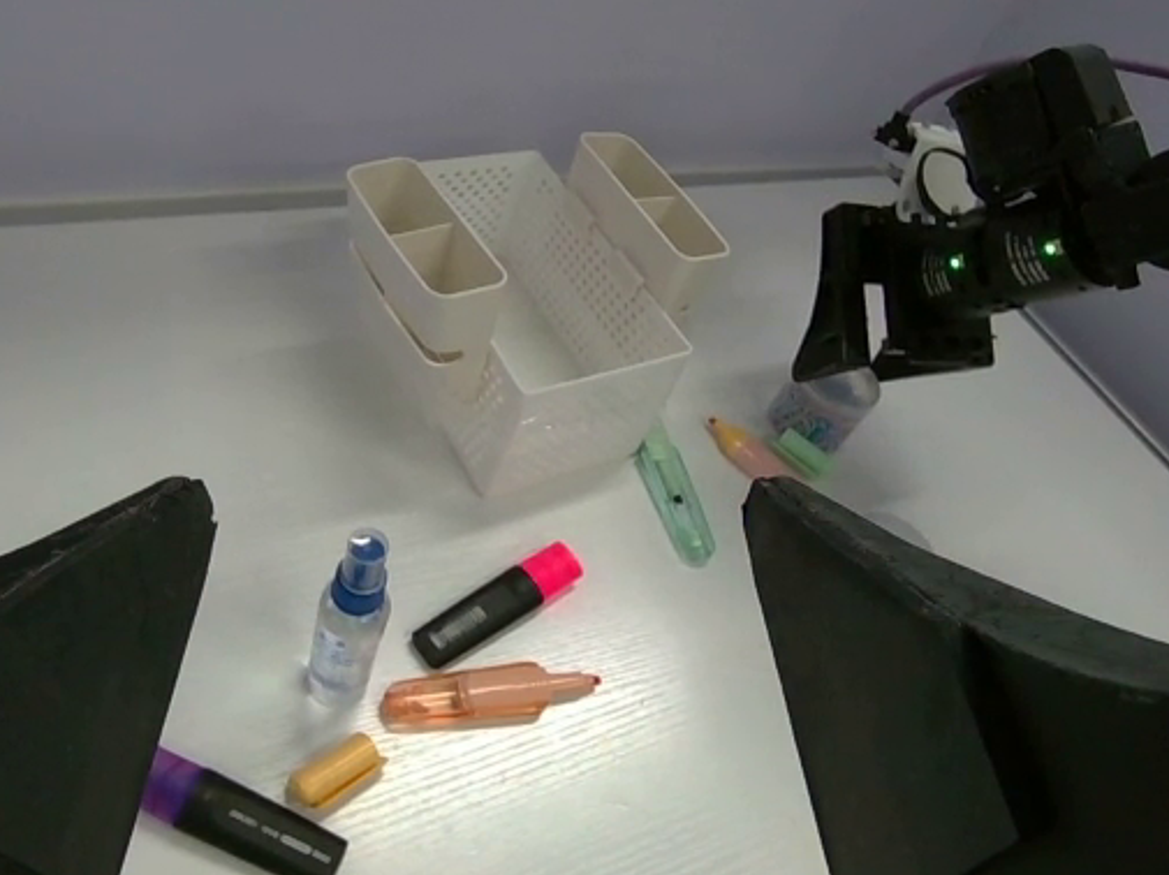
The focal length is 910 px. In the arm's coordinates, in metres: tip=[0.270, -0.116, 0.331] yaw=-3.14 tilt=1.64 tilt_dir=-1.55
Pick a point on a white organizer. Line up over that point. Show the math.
White organizer: pixel (563, 410)
Going straight down, the gripper lands: below the image
Offset right in the image ~ 0.092 m
Offset up in the image ~ 0.251 m
Image right, in the arm's axes = (cos(yaw), sin(yaw)) = (cos(-3.14), sin(-3.14)) = (-1.000, -0.002)
Image up, in the arm's axes = (-sin(yaw), cos(yaw)) = (0.002, -1.000)
Move = offset right * image right + offset up * image up = 0.092 * (-1.000, -0.002) + 0.251 * (0.002, -1.000) = (-0.091, -0.251) m
Target = tip + move = (0.270, -0.116) + (-0.091, -0.251) = (0.179, -0.367) m
Distance to move = sqrt((-0.091)**2 + (-0.251)**2) = 0.267 m
Lined up before the move (within 0.02 m)? 0.267 >= 0.02, so no
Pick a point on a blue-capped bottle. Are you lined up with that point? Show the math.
Blue-capped bottle: pixel (353, 603)
Going straight down, the gripper lands: below the image
Offset right in the image ~ -0.011 m
Offset up in the image ~ 0.106 m
Image right, in the arm's axes = (cos(yaw), sin(yaw)) = (cos(-3.14), sin(-3.14)) = (-1.000, -0.002)
Image up, in the arm's axes = (-sin(yaw), cos(yaw)) = (0.002, -1.000)
Move = offset right * image right + offset up * image up = -0.011 * (-1.000, -0.002) + 0.106 * (0.002, -1.000) = (0.011, -0.106) m
Target = tip + move = (0.270, -0.116) + (0.011, -0.106) = (0.281, -0.222) m
Distance to move = sqrt(0.011**2 + (-0.106)**2) = 0.107 m
Lined up (within 0.02 m)? 0.107 >= 0.02, so no
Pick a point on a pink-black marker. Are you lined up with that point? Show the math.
Pink-black marker: pixel (482, 614)
Going straight down, the gripper lands: below the image
Offset right in the image ~ 0.061 m
Offset up in the image ~ 0.156 m
Image right, in the arm's axes = (cos(yaw), sin(yaw)) = (cos(-3.14), sin(-3.14)) = (-1.000, -0.002)
Image up, in the arm's axes = (-sin(yaw), cos(yaw)) = (0.002, -1.000)
Move = offset right * image right + offset up * image up = 0.061 * (-1.000, -0.002) + 0.156 * (0.002, -1.000) = (-0.061, -0.156) m
Target = tip + move = (0.270, -0.116) + (-0.061, -0.156) = (0.209, -0.272) m
Distance to move = sqrt((-0.061)**2 + (-0.156)**2) = 0.168 m
Lined up (within 0.02 m)? 0.168 >= 0.02, so no
